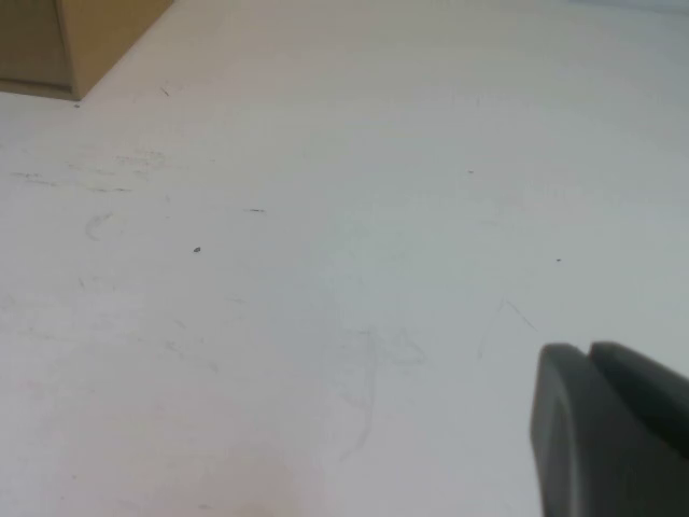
From the viewpoint of this photo, the point at column 173, row 421 is 26.2 centimetres away.
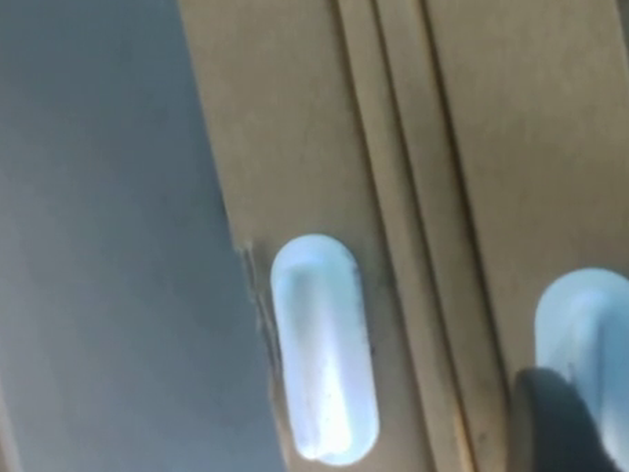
From the viewpoint of this photo, the point at column 411, row 218 is 12.9 centimetres away.
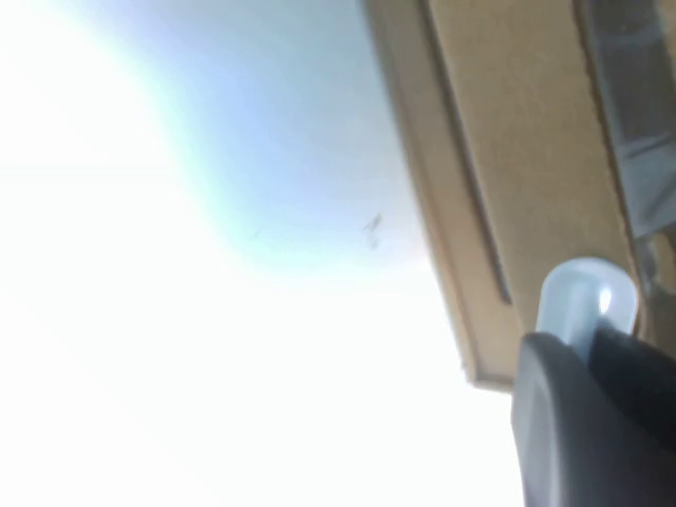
From the viewpoint of this photo, the point at column 42, row 179 is 20.7 centimetres away.
